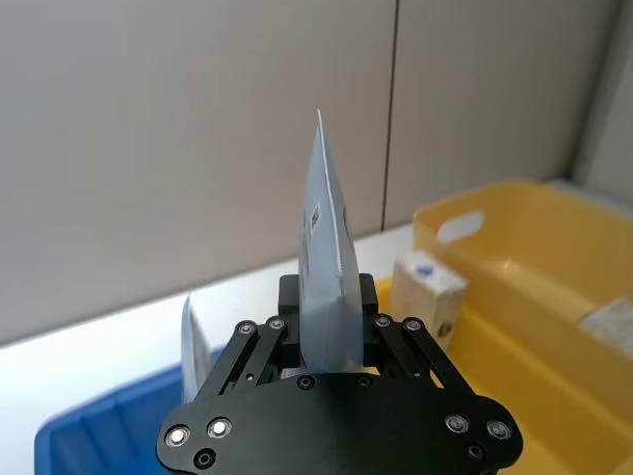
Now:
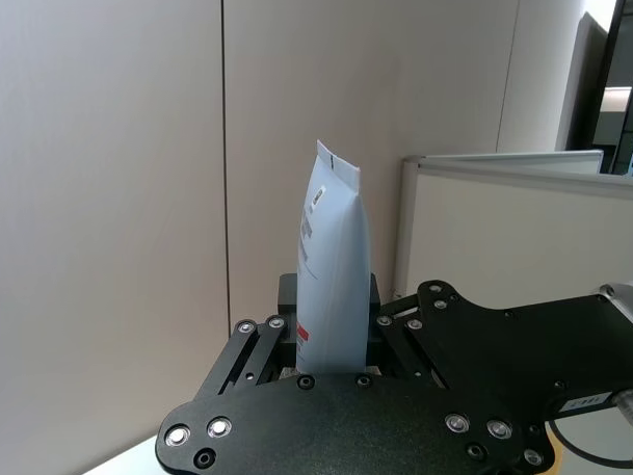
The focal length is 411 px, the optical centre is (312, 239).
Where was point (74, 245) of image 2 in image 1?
[244, 45]
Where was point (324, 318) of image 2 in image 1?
moved
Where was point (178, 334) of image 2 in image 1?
[336, 159]
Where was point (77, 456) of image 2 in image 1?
[248, 258]
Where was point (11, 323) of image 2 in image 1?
[195, 118]
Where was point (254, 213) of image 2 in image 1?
[423, 30]
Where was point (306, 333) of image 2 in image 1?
moved
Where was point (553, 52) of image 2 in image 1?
out of view
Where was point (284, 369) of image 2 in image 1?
moved
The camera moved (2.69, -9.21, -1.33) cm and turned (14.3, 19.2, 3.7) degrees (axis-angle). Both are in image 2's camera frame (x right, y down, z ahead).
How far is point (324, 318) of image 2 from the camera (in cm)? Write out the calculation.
Match in image 1: it moved, so can't triangulate
Estimated depth ≈ 14.3 cm
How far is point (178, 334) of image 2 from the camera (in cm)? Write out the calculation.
Match in image 1: (336, 159)
Lens distortion: small
Corrected for the turn = (336, 159) rotated by (-14.3, -19.2, -3.7) degrees = (193, 266)
Disparity in y = 266 − 334 = -68 px
Pixels from centre = 266 − 239 = 27 px
Depth = (focal length × move down − pixels from centre × move ahead) ÷ disparity = (411 × (-9.21) − 27 × (-1.33)) ÷ (-68) = (-3785.31 − (-35.91)) ÷ (-68) = -3749.4 ÷ (-68) = 55.1 cm
